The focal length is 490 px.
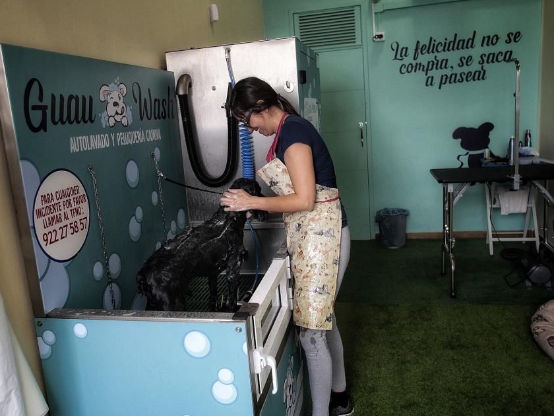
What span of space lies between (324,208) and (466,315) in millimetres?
1721

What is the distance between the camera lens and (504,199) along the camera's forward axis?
4.16 m

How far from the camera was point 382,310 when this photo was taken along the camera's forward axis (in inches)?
126

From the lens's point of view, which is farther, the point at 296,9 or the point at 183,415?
the point at 296,9

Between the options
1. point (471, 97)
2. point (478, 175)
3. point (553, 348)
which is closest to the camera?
point (553, 348)

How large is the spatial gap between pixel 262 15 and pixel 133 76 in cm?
299

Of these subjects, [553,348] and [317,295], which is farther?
[553,348]

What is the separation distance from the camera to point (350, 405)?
2.21 meters

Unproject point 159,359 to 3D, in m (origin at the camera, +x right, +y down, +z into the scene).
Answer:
(-0.29, 0.37, 1.21)

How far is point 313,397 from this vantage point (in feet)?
6.56

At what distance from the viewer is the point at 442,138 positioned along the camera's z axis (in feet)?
14.6

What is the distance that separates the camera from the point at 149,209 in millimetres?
1843

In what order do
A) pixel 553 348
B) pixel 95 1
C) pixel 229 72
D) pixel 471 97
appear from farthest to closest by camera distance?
pixel 471 97 → pixel 553 348 → pixel 229 72 → pixel 95 1

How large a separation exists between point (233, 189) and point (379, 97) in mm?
3002

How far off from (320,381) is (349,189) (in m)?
2.85

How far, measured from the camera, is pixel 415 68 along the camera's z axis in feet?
14.3

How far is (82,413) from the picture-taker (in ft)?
4.33

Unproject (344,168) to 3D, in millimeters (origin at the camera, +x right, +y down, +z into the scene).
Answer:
(627, -371, 4595)

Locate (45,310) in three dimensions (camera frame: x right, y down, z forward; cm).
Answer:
(-61, 27, 128)

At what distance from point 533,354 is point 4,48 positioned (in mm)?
2676

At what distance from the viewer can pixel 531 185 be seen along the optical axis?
12.6 ft

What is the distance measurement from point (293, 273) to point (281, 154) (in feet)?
1.48
